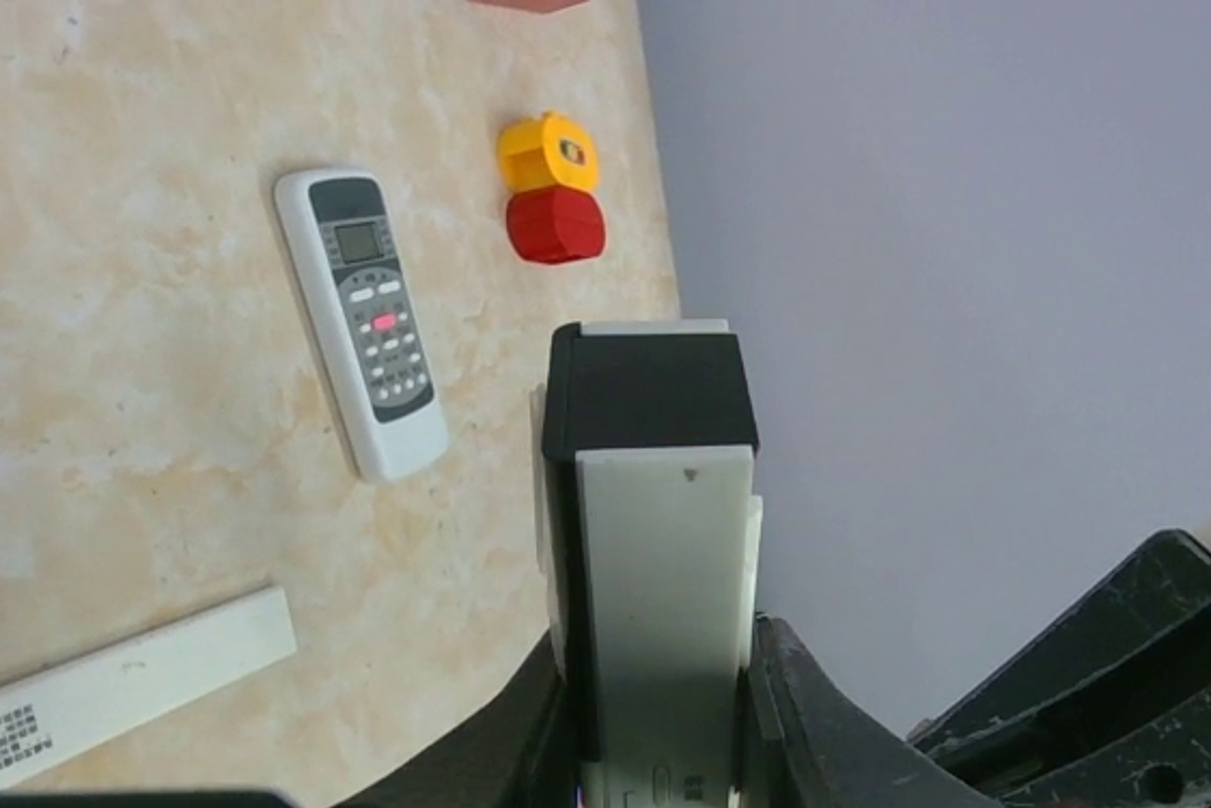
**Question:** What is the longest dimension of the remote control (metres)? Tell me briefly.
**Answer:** About 0.132 m, I think.

